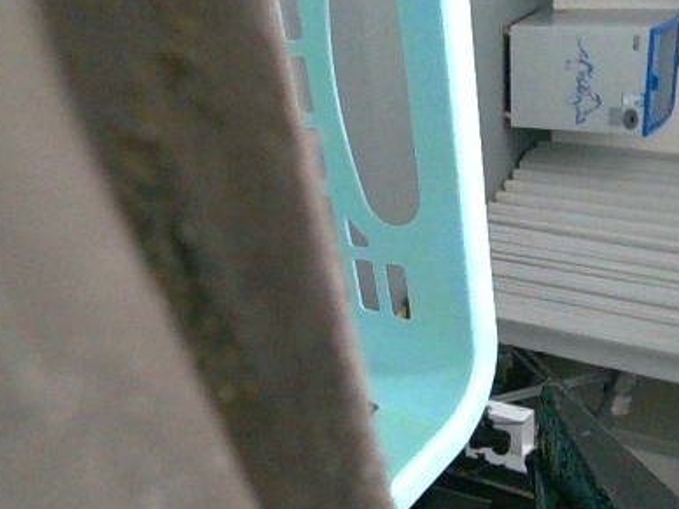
Compute the depth of the spot at 86,105 in camera coordinates. Use centimeters. 7.1 cm
How far off is the spot at 119,196 from whoever took this picture? Use centimeters. 7.2 cm
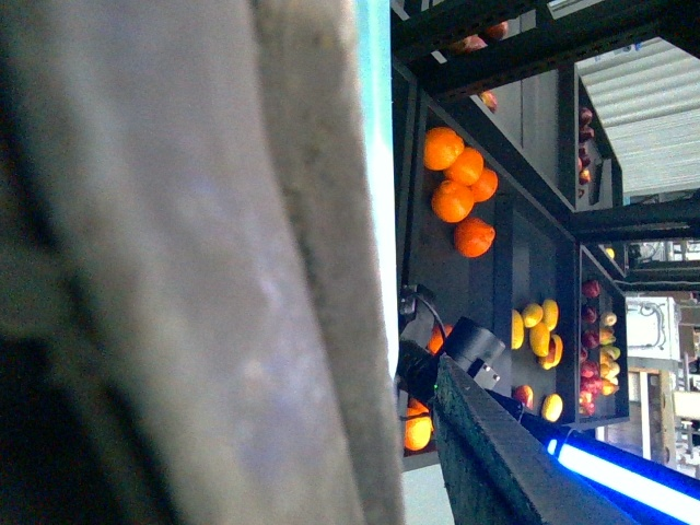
Compute the depth of the spot at 71,167 in camera coordinates. Use centimeters. 8.6 cm
How far off is the spot at 594,453 from whoever took this picture? Use centimeters. 36.6 cm
